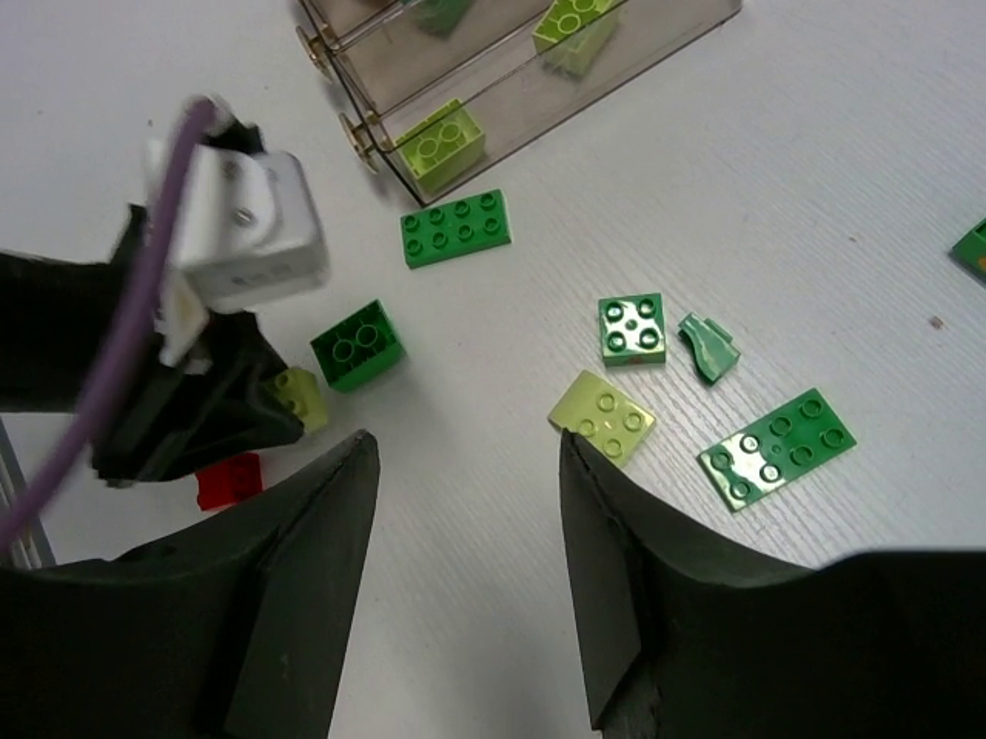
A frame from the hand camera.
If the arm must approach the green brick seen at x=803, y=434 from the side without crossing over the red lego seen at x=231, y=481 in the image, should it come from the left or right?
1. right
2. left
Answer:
1. right
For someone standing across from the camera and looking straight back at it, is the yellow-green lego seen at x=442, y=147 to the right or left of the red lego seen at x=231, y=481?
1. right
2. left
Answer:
2. left
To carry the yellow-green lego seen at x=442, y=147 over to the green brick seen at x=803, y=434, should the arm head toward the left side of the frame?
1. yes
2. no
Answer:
2. no
